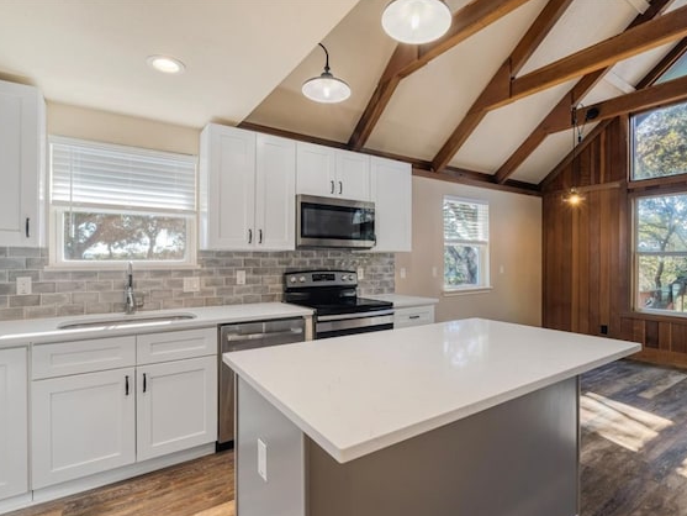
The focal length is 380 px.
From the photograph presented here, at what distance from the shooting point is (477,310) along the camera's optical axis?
5142 millimetres

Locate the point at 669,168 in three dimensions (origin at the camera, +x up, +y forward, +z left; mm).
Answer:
(1146, 4639, -4176)

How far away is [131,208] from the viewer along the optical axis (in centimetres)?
291

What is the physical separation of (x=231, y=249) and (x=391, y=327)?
1528 millimetres

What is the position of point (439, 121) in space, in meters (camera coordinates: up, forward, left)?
(1.54, 4.23, -1.10)

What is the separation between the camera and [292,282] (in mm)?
3463

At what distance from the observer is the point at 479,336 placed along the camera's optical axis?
190cm

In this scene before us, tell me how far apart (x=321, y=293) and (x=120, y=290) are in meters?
1.64

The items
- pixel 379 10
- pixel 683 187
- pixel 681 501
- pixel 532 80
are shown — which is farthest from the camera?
pixel 683 187

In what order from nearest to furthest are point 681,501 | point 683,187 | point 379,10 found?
point 681,501 → point 379,10 → point 683,187

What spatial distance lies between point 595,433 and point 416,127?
332cm

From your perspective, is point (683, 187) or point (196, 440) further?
point (683, 187)

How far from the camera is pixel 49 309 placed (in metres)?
2.61

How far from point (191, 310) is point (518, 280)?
15.7ft

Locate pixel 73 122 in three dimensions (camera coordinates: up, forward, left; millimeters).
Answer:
(943, 2723, 1880)

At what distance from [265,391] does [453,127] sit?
4.05 meters

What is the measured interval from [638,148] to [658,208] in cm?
85

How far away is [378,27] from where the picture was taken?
121 inches

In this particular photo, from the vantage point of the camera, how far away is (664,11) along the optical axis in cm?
375

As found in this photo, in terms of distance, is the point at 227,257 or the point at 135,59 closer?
the point at 135,59

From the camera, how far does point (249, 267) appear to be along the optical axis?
333 centimetres

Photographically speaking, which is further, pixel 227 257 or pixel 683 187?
pixel 683 187

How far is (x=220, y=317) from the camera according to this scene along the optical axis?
8.42 feet
